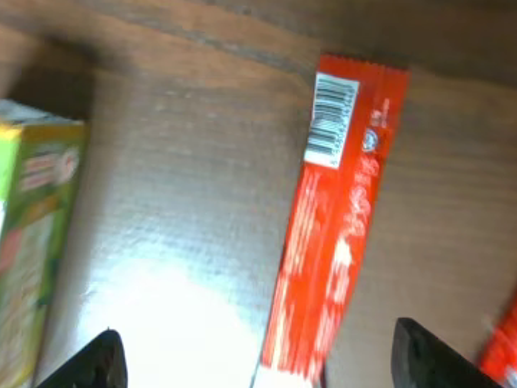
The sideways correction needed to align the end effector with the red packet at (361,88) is 1.6 in right.
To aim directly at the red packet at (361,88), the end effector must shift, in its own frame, up.
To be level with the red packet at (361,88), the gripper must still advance 3.9 in.
